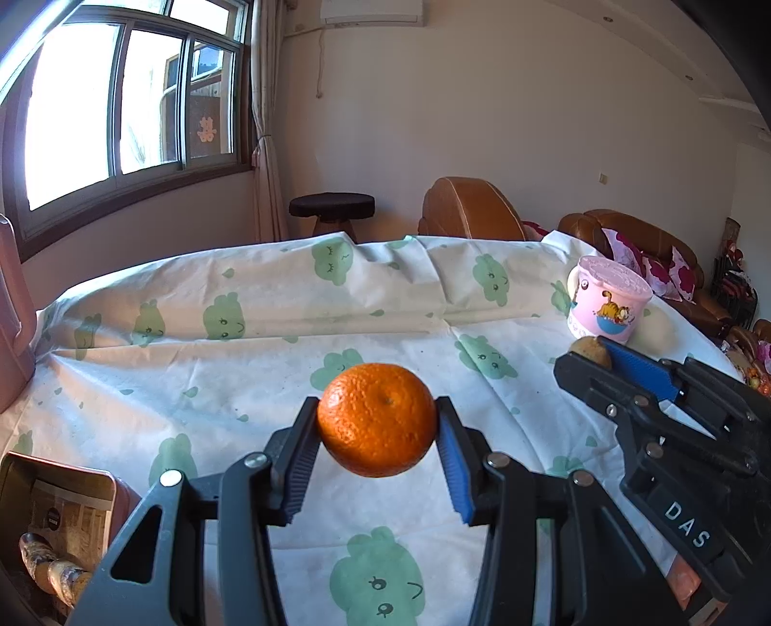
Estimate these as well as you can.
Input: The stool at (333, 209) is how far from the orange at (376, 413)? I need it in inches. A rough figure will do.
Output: 74 in
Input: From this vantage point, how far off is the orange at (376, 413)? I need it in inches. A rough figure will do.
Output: 4 in
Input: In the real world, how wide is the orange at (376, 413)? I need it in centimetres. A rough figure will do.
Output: 4 cm
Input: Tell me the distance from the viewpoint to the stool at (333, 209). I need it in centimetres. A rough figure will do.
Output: 178 cm
